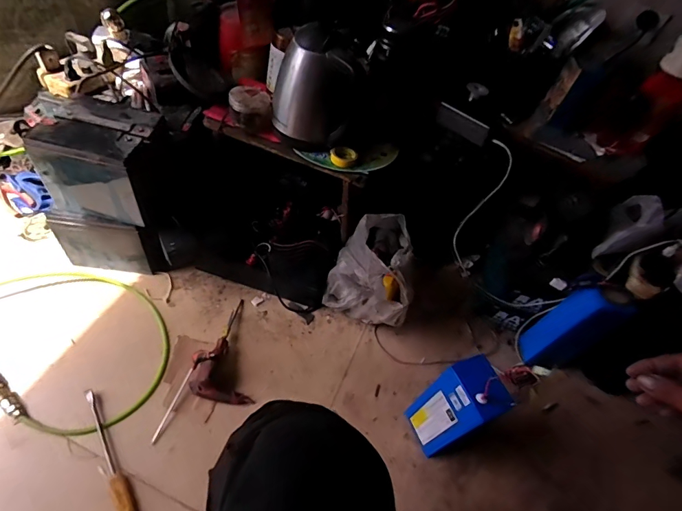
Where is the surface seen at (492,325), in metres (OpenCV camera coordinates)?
(0.401, 0.186, 1.062)

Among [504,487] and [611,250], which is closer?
[504,487]

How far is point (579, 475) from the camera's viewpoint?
972mm

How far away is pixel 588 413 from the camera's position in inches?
38.81

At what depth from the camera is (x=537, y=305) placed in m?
0.951

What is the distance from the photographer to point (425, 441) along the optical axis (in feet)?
2.649

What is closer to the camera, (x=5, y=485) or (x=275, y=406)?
(x=275, y=406)

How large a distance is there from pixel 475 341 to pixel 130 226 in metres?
0.851

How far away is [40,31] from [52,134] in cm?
50.0

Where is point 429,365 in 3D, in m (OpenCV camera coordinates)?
(0.209, 0.261, 0.948)

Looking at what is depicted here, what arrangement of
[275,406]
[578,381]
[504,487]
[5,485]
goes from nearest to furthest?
[275,406]
[5,485]
[504,487]
[578,381]

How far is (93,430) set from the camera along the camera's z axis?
73.4cm

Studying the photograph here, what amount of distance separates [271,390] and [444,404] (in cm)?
35.4

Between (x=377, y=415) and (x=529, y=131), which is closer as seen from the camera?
(x=377, y=415)

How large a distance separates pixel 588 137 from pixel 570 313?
15.82 inches

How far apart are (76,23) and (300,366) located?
102.3cm

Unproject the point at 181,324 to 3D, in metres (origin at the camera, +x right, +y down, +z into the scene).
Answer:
(-0.357, 0.154, 0.897)

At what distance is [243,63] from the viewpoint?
3.315 ft

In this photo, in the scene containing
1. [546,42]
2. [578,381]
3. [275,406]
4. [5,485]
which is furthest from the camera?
[578,381]

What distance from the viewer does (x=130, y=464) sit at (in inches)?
28.30

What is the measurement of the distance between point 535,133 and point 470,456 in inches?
28.77

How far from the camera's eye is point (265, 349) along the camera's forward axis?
0.893 meters

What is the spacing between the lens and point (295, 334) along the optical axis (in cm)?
93.7
